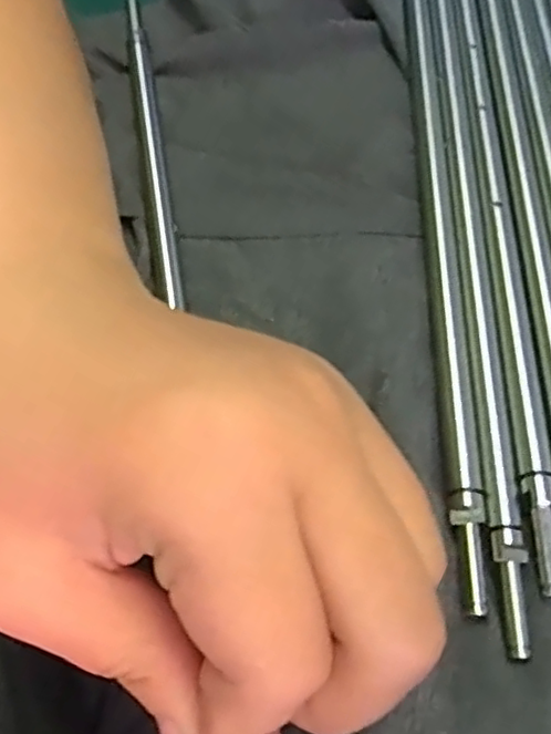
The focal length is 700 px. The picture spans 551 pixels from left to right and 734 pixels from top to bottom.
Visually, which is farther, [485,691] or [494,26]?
[494,26]

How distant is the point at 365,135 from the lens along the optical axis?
223 mm

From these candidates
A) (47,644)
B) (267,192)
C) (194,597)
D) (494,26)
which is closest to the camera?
(194,597)

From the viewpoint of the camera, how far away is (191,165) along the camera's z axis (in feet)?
0.727

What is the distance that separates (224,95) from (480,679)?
189 mm

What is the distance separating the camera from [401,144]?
220 mm

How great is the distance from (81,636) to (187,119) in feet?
0.546

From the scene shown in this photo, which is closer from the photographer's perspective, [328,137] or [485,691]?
[485,691]

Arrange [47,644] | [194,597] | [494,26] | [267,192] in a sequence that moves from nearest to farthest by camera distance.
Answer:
[194,597]
[47,644]
[267,192]
[494,26]

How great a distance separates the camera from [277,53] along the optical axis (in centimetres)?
24.5

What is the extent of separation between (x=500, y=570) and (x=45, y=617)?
92 millimetres

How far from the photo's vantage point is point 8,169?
161 mm

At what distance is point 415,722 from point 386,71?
19.8 centimetres

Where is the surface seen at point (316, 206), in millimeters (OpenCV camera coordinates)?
(12, -45, 207)

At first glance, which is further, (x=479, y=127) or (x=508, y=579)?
(x=479, y=127)

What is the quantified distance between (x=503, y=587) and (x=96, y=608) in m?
0.083

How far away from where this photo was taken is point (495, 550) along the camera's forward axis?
14.7 centimetres

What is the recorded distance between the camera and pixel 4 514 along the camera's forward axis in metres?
0.120

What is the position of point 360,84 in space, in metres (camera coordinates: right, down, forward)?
(0.028, -0.091, 0.238)

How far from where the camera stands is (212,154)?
0.223 m

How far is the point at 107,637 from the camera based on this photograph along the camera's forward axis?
4.87 inches

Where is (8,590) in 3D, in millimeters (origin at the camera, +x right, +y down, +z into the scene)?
(-47, 39, 121)

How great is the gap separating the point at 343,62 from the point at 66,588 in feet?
0.637
